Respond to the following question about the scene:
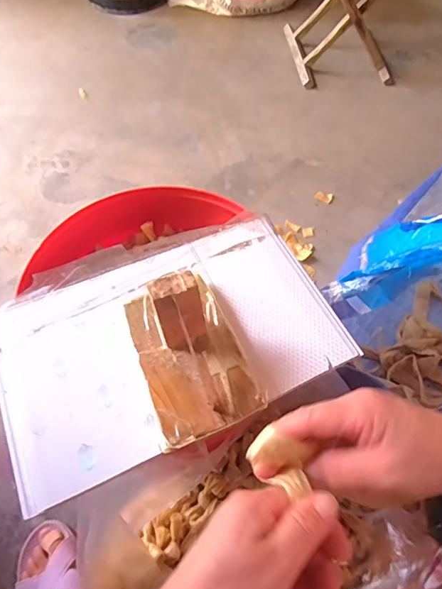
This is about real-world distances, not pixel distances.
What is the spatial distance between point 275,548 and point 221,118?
107.3 centimetres

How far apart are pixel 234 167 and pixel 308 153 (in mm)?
192

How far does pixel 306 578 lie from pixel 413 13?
5.636 ft

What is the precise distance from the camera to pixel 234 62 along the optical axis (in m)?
1.232

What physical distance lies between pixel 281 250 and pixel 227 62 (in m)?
0.991

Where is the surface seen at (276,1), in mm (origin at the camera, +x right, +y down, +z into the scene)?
(176, -920, 1333)

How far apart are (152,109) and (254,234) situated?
82.4 centimetres

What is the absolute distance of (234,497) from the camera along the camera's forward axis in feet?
0.831

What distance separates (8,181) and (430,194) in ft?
3.162

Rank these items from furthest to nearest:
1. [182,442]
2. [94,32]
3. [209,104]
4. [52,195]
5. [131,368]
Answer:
1. [94,32]
2. [209,104]
3. [52,195]
4. [131,368]
5. [182,442]

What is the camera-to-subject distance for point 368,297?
63.3 centimetres

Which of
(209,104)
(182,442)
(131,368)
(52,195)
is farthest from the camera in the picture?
(209,104)

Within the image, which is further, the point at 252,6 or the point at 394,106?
the point at 252,6

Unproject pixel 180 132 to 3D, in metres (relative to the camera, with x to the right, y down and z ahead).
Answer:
(-0.103, -0.414, 1.090)

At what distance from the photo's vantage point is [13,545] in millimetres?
628

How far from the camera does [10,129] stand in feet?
3.565

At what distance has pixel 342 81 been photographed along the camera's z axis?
1.194 metres

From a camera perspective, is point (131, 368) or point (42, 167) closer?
point (131, 368)

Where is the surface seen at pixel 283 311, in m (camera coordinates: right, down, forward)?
(0.063, 0.017, 0.422)

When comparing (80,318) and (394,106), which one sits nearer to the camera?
(80,318)

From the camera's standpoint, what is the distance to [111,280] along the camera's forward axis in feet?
1.441

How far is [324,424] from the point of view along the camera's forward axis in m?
0.271

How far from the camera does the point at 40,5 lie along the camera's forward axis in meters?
1.392
